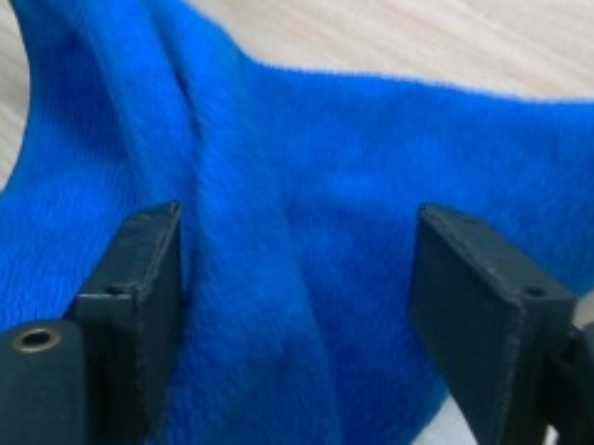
What is the depth value of the spot at 149,327? (in cm) Just the number.

7.1

What is the depth value of the cloth at pixel 322,147? (in cm) Just the number.

16.4

What is the depth value of the spot at 533,231? (in cm) Just the number.

12.5

What is the depth value of the spot at 332,23? (in cm) Just the number.

21.8

What is the depth value of the spot at 273,399? (in cm) Just the number.

9.2

